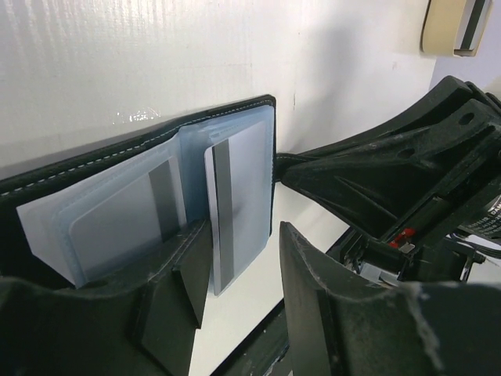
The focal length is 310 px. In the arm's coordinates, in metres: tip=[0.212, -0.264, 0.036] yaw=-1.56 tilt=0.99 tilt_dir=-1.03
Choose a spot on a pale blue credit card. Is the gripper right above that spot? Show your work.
Pale blue credit card: at (243, 188)
Going straight down, the gripper lands at: (219, 213)
Gap right in the picture ≈ 0.020 m
Gap up in the picture ≈ 0.007 m
Picture right, in the arm's axes = (cos(yaw), sin(yaw)) = (cos(-1.56), sin(-1.56)) = (0.011, -1.000)
Picture up, in the arm's axes = (-sin(yaw), cos(yaw)) = (1.000, 0.011)
Move = gap right × picture right + gap up × picture up = 0.020 × (0.011, -1.000) + 0.007 × (1.000, 0.011) = (0.007, -0.020) m
Goal = tip + move = (0.212, -0.264) + (0.007, -0.020) = (0.219, -0.284) m
Length of the move = √(0.007² + (-0.020)²) = 0.021 m
Lined up (within 0.02 m)? 0.021 ≥ 0.02, so no
